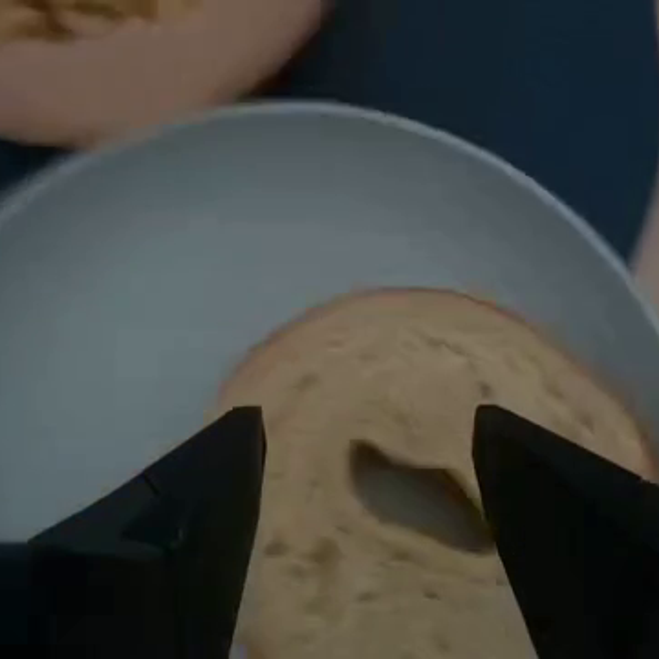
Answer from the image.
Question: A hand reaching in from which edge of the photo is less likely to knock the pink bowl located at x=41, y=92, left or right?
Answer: Right.

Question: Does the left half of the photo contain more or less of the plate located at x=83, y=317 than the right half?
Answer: More.

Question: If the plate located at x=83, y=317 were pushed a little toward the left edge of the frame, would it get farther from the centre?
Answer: Yes.

